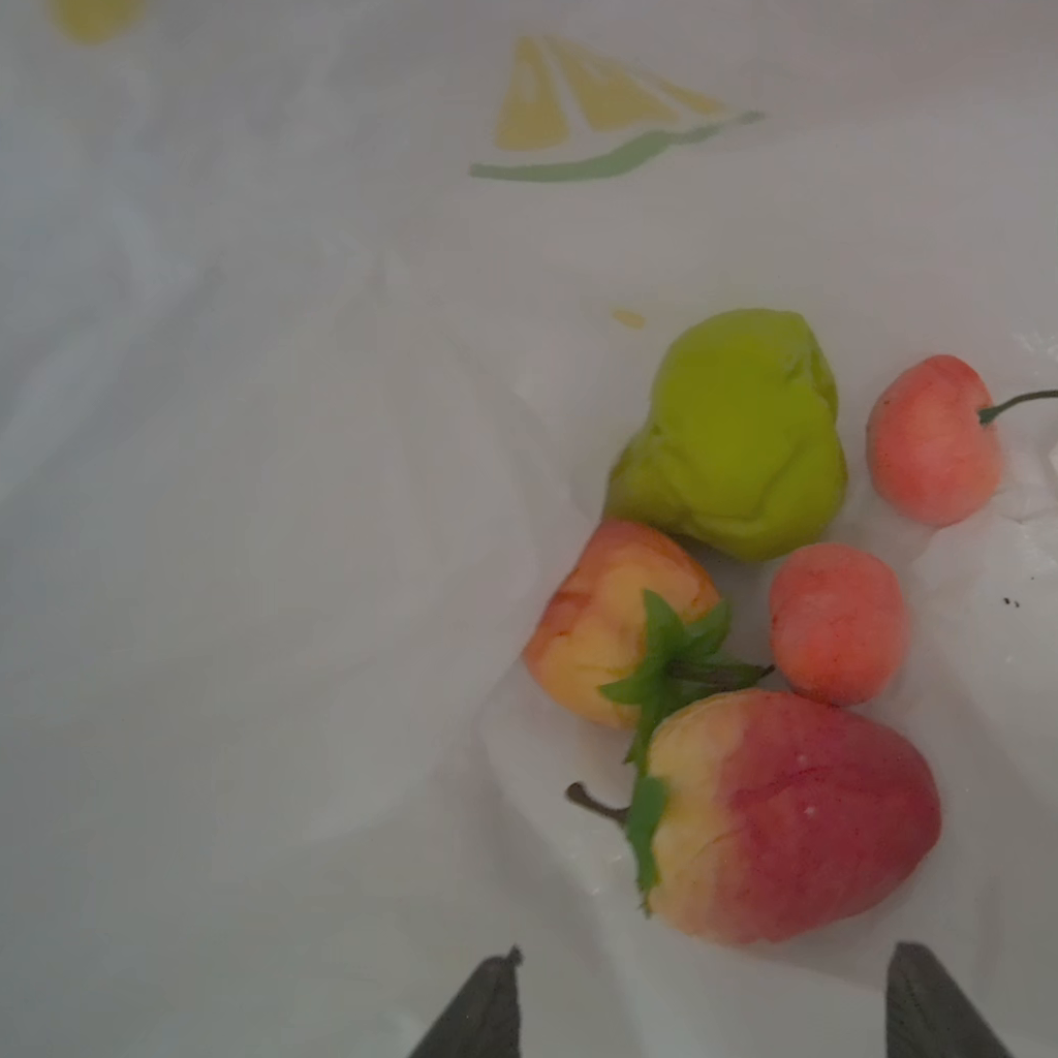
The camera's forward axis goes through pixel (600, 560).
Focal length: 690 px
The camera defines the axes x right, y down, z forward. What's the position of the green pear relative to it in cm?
(2.6, -3.4, 17.9)
